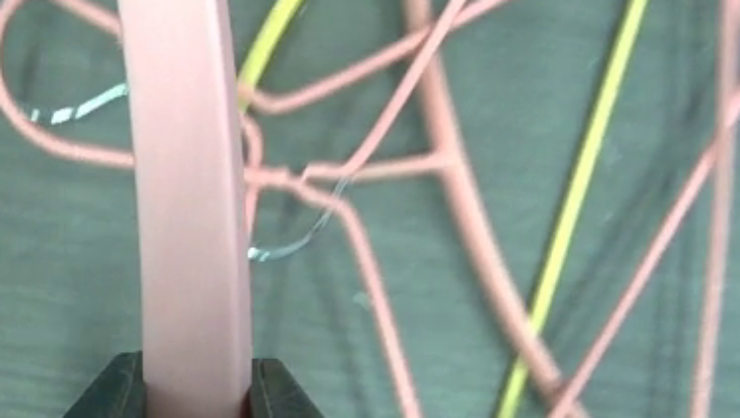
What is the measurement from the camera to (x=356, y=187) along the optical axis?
0.919ft

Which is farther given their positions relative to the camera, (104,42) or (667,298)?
(667,298)

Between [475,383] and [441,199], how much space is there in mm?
59

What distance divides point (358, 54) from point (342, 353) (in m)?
0.098

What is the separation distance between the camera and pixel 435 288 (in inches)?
11.00

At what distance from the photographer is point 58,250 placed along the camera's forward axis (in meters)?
0.255

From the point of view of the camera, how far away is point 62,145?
262 mm

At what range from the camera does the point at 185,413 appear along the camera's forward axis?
0.403 feet

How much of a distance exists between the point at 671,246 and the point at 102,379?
22.4 cm

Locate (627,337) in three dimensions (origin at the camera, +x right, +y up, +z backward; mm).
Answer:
(81, -42, -290)

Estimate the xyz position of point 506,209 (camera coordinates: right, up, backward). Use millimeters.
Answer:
(43, -1, -290)

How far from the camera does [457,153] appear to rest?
28.0cm

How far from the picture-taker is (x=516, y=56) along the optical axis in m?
0.301

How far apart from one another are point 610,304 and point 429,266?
0.195 feet

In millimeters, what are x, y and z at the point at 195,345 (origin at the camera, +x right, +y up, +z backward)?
(-26, -20, -123)

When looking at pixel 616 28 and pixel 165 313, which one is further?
pixel 616 28

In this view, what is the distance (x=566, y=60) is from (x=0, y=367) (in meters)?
0.209

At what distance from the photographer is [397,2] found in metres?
0.296

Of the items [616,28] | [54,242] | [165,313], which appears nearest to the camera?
[165,313]

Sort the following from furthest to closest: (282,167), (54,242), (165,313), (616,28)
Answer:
(616,28)
(282,167)
(54,242)
(165,313)

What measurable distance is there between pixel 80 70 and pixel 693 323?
213 millimetres

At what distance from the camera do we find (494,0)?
30.0cm
